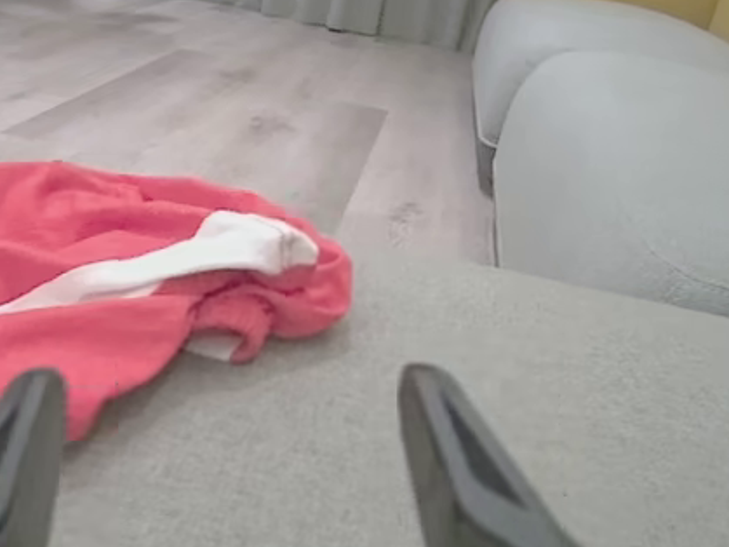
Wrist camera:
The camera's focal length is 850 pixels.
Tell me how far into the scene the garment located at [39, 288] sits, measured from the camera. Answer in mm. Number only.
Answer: 290
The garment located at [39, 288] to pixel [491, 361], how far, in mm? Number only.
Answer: 185
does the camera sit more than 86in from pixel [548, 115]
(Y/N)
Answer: N
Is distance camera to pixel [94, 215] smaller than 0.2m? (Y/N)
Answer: N
